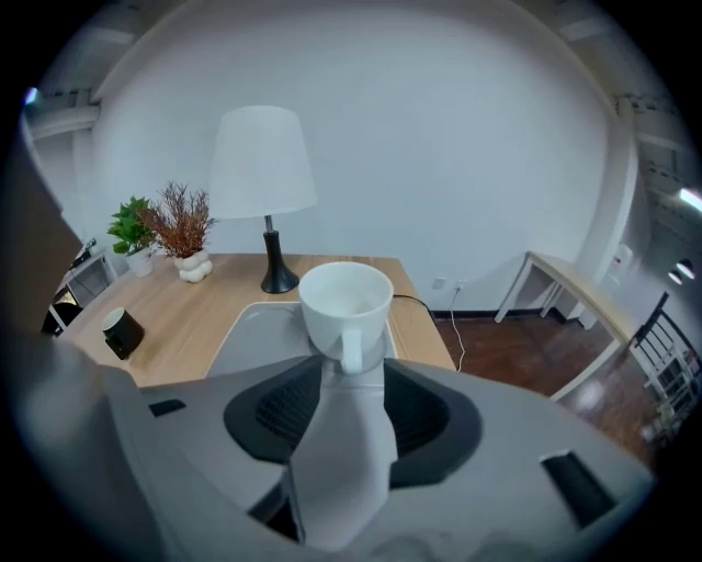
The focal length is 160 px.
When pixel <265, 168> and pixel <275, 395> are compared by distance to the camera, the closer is pixel <275, 395>.
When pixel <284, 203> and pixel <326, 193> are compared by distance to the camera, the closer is pixel <284, 203>.
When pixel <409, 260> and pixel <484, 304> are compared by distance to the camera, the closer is pixel <409, 260>.
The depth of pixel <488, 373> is 0.887 m.
